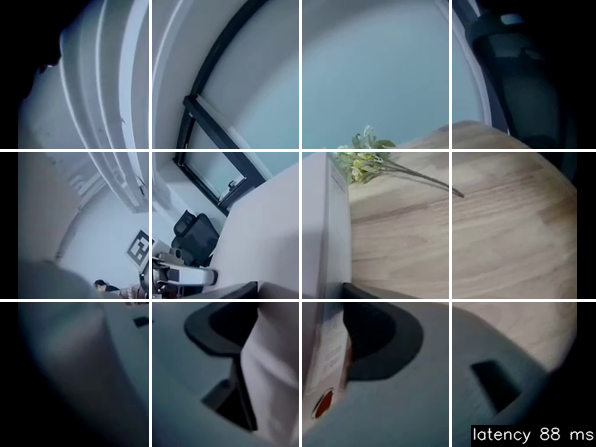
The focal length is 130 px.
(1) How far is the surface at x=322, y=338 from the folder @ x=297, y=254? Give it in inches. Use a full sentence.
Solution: As the crow flies, the surface at x=322, y=338 to the folder @ x=297, y=254 is 2.2 inches.
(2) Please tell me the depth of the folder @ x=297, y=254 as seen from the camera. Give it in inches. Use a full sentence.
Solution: Seen from the camera, the folder @ x=297, y=254 lies at a depth of 3.6 inches.
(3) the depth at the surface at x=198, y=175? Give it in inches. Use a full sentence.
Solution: Seen from the camera, the surface at x=198, y=175 lies at a depth of 54.1 inches.
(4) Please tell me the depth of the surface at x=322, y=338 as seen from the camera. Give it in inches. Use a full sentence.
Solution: From where the picture was taken, the surface at x=322, y=338 is about 2.5 inches away.
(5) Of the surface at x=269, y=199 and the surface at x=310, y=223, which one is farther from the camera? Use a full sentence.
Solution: Between the surface at x=310, y=223 and the surface at x=269, y=199, the greater distance from the camera belongs to the surface at x=269, y=199.
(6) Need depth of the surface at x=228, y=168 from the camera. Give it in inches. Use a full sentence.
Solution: In this image, the depth of the surface at x=228, y=168 is roughly 45.4 inches.
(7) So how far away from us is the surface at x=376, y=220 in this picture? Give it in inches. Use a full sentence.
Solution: The distance between the lens and the surface at x=376, y=220 is 8.3 inches.
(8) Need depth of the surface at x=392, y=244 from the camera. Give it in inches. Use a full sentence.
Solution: The camera is separated from the surface at x=392, y=244 by 6.4 inches.
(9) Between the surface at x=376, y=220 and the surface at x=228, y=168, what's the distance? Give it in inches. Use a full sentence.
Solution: Measured in 3D, the distance from the surface at x=376, y=220 to the surface at x=228, y=168 is 53.5 inches.
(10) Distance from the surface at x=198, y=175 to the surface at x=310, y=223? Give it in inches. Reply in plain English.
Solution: Straight-line distance, the surface at x=310, y=223 to the surface at x=198, y=175: 74.5 inches.
